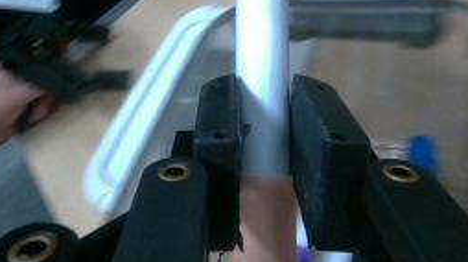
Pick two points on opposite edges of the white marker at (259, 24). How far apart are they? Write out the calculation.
True size ≈ 1.4 cm
Edge pixels: (236, 24), (286, 24)
Size in pixels = 286 - 236 = 50 px
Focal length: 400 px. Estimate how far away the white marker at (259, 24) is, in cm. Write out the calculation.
Distance = focal length * true size / size in pixels = 400 * 1.4 / 50 = 11.2 cm
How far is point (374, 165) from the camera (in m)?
0.07
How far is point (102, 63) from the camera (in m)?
0.49
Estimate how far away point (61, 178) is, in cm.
40.8
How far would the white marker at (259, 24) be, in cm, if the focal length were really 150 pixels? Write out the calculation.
Distance = focal length * true size / size in pixels = 150 * 1.4 / 50 = 4.2 cm
